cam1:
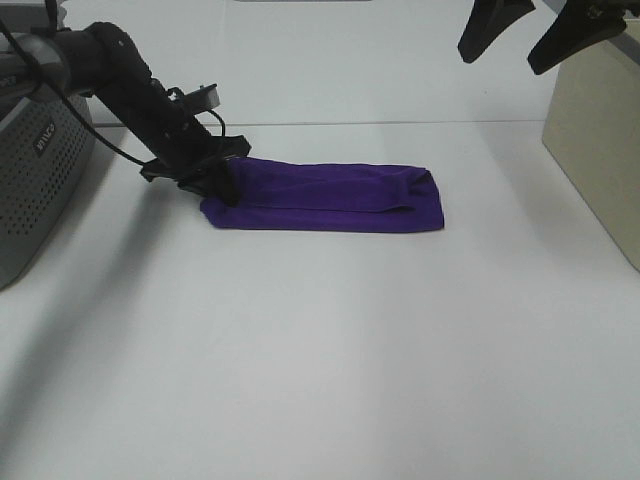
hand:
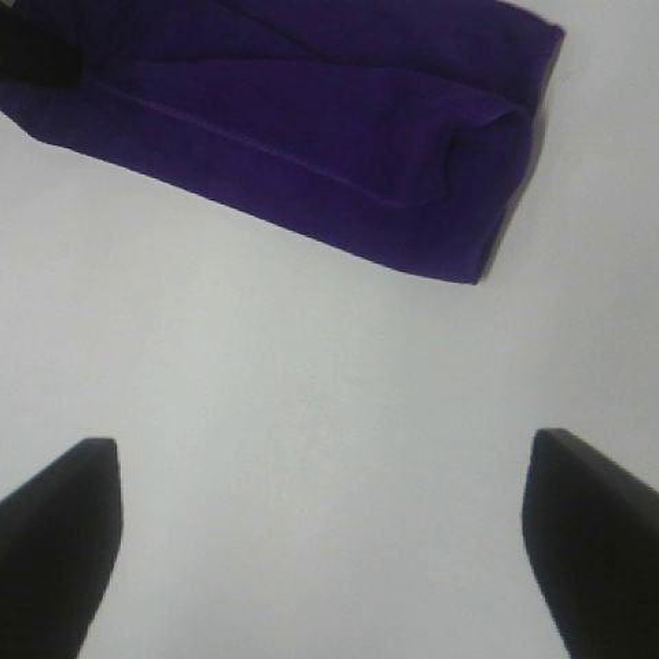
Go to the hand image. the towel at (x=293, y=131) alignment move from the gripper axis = 8 millimetres to the left, 28 millimetres up
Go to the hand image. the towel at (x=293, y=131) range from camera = 368 millimetres
